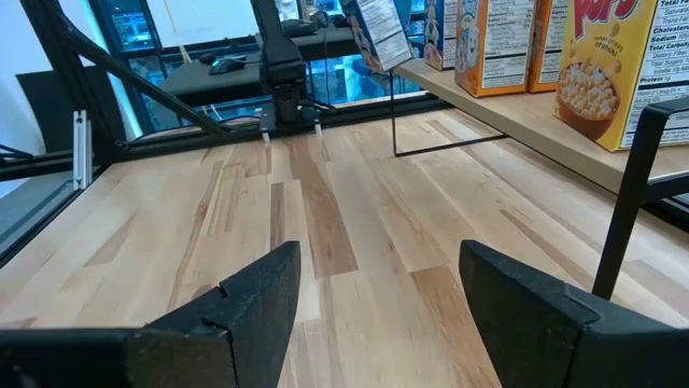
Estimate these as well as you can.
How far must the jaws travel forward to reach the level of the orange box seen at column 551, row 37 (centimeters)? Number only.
19.5

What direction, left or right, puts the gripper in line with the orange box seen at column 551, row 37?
right

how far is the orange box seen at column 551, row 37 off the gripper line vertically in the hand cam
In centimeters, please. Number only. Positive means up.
7.5

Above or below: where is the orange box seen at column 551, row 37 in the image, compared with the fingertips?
above

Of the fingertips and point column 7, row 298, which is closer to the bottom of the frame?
point column 7, row 298

